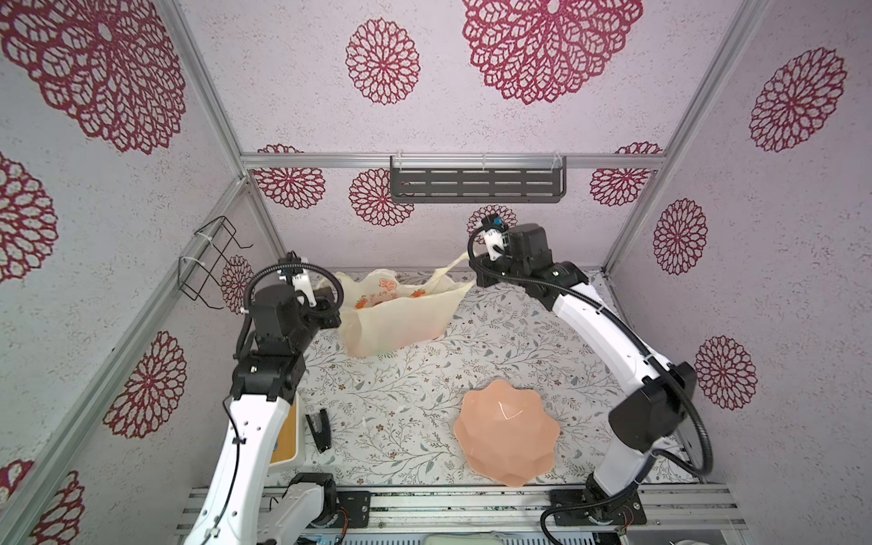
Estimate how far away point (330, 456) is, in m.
0.837
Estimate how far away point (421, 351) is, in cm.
102.5
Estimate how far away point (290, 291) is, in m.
0.510
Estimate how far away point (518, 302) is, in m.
1.150
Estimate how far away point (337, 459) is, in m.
0.830
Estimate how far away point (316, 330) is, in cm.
59.5
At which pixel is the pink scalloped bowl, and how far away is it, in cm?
(498, 420), 89.1 cm
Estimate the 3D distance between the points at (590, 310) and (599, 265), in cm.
86.0
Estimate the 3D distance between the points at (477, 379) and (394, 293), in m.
0.340
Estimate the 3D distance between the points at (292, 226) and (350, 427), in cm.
67.4
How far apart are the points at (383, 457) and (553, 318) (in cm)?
67.0
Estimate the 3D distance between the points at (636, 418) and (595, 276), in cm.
85.1
